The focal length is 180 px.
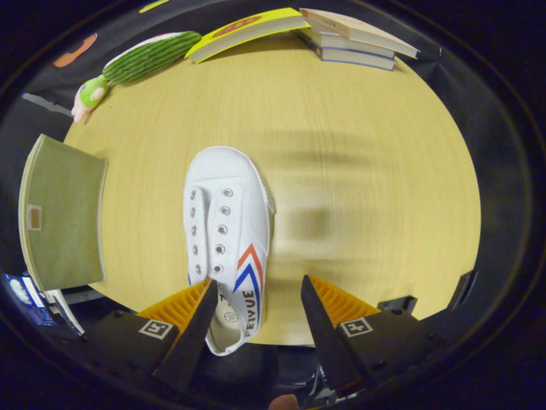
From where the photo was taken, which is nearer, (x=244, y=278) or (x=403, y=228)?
(x=244, y=278)

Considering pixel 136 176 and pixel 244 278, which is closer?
pixel 244 278

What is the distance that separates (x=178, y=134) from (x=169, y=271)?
224 millimetres

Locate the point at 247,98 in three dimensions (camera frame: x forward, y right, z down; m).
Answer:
(0.228, -0.034, -0.182)

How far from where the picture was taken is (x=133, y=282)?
0.634ft

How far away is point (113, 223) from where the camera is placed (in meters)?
0.212

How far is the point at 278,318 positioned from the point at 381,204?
192 millimetres

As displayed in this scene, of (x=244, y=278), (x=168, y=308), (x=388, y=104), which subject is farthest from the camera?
(x=388, y=104)

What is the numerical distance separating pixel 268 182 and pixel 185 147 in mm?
131

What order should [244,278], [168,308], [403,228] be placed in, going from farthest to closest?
[403,228]
[244,278]
[168,308]

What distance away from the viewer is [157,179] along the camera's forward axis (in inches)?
8.48

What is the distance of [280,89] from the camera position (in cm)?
22.7

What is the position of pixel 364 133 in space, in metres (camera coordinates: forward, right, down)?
(0.207, 0.125, -0.109)

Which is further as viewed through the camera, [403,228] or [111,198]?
[111,198]

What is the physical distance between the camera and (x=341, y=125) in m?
0.211

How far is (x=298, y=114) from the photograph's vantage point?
0.218 m

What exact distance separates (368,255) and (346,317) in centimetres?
11.7

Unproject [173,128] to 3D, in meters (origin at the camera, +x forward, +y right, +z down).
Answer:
(0.230, -0.152, -0.138)

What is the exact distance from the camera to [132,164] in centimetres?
22.5

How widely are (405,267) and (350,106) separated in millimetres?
262

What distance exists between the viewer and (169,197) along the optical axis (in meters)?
0.209

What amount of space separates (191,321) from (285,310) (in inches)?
4.97

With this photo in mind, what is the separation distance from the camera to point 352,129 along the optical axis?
0.684 feet
